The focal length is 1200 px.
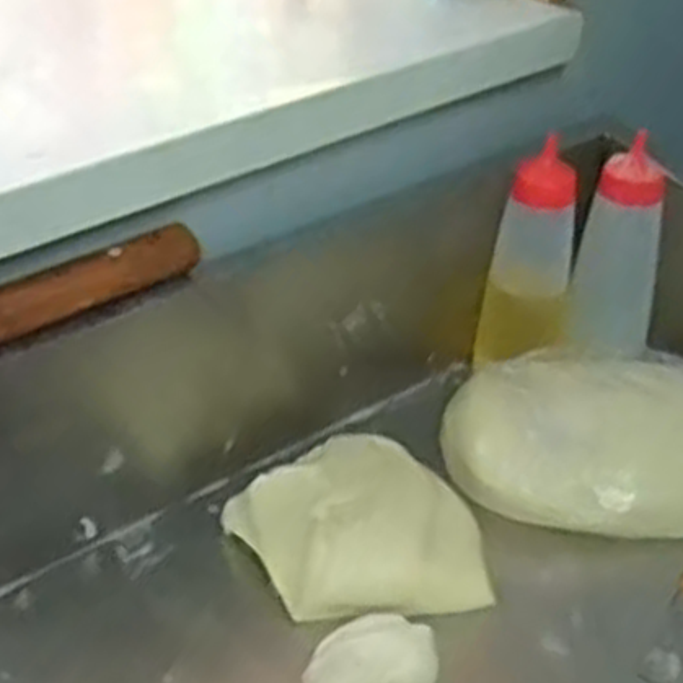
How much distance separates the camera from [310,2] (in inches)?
44.68

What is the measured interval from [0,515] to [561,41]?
24.32 inches

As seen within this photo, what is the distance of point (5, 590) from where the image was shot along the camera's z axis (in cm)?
81.9

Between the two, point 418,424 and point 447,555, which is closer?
point 447,555

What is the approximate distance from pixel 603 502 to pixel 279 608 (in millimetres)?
248

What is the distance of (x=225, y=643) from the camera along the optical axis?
2.619ft

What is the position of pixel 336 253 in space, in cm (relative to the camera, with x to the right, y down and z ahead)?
(-0.4, -7.0, 95.1)

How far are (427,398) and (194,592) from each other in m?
0.293

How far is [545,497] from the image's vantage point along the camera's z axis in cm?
89.2

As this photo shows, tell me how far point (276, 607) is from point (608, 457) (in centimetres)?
26.4

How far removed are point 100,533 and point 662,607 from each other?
0.392 m

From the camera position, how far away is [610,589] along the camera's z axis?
83.2 cm

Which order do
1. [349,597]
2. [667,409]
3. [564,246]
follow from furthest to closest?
[564,246] → [667,409] → [349,597]

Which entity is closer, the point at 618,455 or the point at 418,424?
the point at 618,455

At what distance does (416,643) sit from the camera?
769 mm

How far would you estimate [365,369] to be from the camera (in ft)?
3.236

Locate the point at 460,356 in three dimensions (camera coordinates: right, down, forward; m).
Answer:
(0.102, 0.012, 1.046)

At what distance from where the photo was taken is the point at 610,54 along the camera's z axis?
1336 millimetres

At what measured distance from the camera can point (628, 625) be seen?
0.814 metres

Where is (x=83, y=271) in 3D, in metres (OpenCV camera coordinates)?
(-0.161, -0.044, 0.745)

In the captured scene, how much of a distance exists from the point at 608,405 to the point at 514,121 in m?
0.404

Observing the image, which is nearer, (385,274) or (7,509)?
(7,509)

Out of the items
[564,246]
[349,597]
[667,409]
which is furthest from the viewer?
[564,246]
